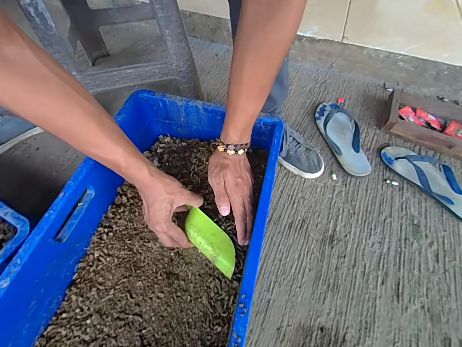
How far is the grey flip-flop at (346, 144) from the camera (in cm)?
67.6
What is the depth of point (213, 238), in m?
0.395
